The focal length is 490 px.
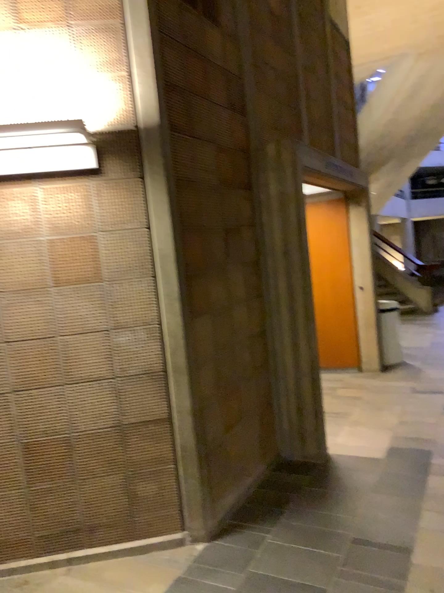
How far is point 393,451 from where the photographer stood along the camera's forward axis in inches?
140

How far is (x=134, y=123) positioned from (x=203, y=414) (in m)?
1.59

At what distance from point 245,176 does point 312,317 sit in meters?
1.11

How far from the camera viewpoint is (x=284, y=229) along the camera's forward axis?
3.41m

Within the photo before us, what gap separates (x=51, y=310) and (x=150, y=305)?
0.50 m

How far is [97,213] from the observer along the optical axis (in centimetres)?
250

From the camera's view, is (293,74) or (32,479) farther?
(293,74)

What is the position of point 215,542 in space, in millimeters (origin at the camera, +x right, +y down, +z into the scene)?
(-32, 1350, 2645)

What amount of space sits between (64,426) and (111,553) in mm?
723

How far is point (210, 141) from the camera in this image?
2965 mm

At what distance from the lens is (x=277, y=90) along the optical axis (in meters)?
3.96

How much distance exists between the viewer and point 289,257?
11.3 feet

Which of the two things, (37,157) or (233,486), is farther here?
(233,486)

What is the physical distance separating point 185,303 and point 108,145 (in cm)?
89

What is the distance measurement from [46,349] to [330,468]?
2.07 meters

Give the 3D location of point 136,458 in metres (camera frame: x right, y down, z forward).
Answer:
(-0.45, 0.89, 2.61)

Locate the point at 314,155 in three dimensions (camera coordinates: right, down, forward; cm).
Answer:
(74, -107, 392)

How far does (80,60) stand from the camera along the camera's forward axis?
244cm

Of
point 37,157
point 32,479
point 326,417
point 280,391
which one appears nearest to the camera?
point 37,157

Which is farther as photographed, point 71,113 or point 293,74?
point 293,74

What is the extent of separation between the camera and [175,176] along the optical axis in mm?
2604

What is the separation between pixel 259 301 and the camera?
3471 mm

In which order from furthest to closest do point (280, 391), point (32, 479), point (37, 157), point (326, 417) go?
point (326, 417) > point (280, 391) > point (32, 479) > point (37, 157)
